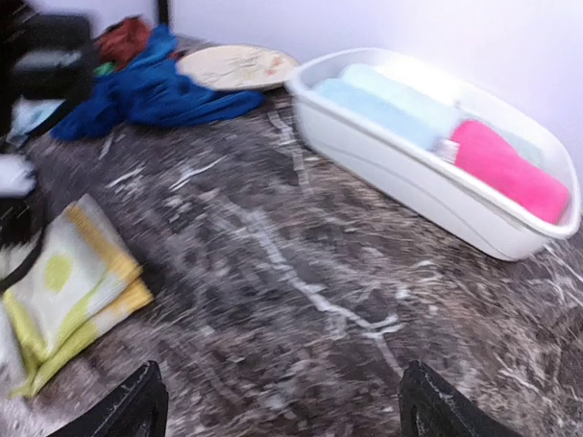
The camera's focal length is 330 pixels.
Say whether the hot pink rolled cloth towel at (511, 166) is located less than 0.2 metres from the camera that shot this.
Nope

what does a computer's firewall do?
it filters network traffic and blocks connections that aren't allowed.

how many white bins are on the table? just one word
one

Say the depth of the small pale tag at (449, 150). Reply in plain English.
The distance from the camera to the small pale tag at (449, 150) is 0.325 metres.

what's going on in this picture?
a gripper's view of a dark marbled tabletop with a white bin of rolled cloths on the right, a folded yellow and white cloth on the left, and a blue cloth and a round plate at the back.

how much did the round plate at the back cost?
i can't tell its price from a photo.

